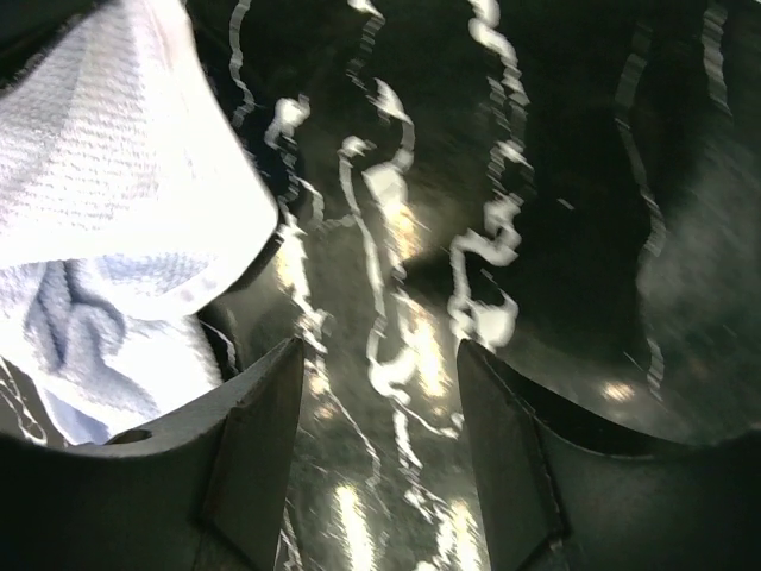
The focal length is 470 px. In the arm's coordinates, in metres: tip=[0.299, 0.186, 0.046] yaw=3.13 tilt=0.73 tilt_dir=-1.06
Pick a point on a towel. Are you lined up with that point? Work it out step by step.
Towel: at (136, 205)
Spot straight below the gripper: (418, 318)
Gap right in the picture ≈ -0.107 m
Gap up in the picture ≈ 0.044 m
Picture right, in the arm's axes = (cos(yaw), sin(yaw)) = (cos(3.13), sin(3.13)) = (-1.000, 0.012)
Picture up, in the arm's axes = (-sin(yaw), cos(yaw)) = (-0.012, -1.000)
Move = gap right × picture right + gap up × picture up = -0.107 × (-1.000, 0.012) + 0.044 × (-0.012, -1.000) = (0.106, -0.045) m
Goal = tip + move = (0.299, 0.186) + (0.106, -0.045) = (0.405, 0.141) m
Length of the move = √(0.106² + (-0.045)²) = 0.115 m
Lined up (within 0.02 m)? 0.115 ≥ 0.02, so no
